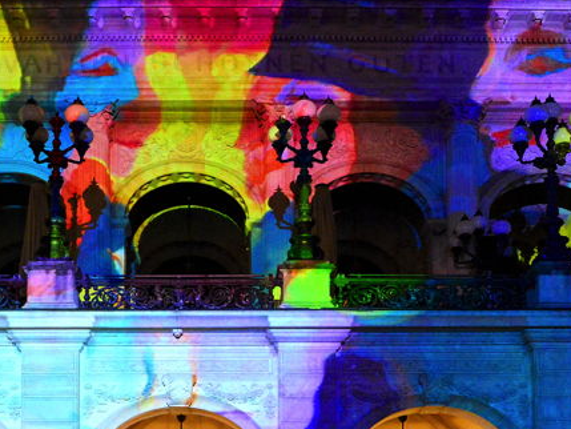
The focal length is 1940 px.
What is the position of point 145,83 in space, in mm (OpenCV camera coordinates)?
(-2681, -2517, 37112)

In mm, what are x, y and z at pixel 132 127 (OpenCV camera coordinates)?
(-2956, -1685, 37358)

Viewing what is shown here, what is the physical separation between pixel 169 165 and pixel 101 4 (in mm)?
3344

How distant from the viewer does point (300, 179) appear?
30.3 metres

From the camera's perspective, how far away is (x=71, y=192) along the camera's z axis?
120 ft

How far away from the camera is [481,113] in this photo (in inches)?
1475

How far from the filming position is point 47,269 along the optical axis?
2975cm

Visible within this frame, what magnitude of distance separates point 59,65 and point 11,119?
4.62ft

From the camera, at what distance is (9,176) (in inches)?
1469

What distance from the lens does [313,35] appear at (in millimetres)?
37281

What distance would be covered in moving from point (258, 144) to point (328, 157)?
4.45ft

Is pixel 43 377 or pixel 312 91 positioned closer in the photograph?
pixel 43 377

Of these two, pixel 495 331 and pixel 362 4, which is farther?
pixel 362 4

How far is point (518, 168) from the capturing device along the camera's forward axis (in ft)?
124

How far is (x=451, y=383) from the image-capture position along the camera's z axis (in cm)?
3027

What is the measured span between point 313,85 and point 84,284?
8.60 meters

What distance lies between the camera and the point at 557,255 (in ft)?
100

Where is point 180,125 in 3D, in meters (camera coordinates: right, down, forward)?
(-2.03, -1.71, 37.40)

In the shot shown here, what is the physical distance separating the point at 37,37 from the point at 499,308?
37.7 ft

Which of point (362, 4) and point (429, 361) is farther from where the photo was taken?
point (362, 4)

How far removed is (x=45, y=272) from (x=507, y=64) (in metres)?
11.8
